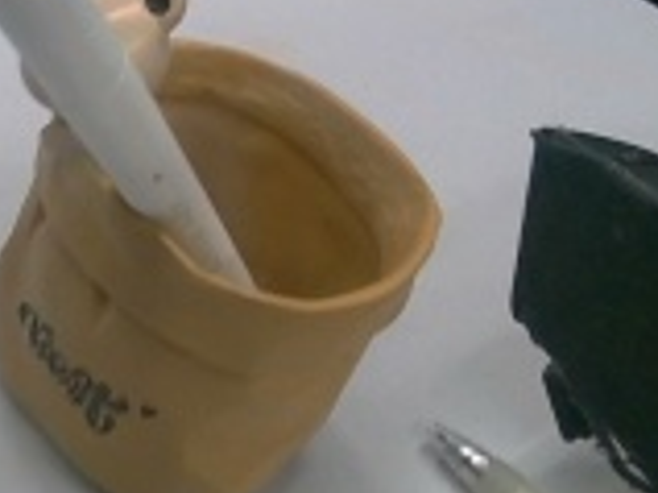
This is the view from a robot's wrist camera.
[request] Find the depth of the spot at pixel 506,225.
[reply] 12.8 in, roughly.
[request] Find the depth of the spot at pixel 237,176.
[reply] 8.5 in, roughly.
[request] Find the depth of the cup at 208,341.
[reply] 6.1 in, roughly.
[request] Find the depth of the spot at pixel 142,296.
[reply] 6.1 in, roughly.
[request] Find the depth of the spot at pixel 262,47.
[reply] 14.1 in, roughly.
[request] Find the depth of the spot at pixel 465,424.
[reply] 10.0 in, roughly.
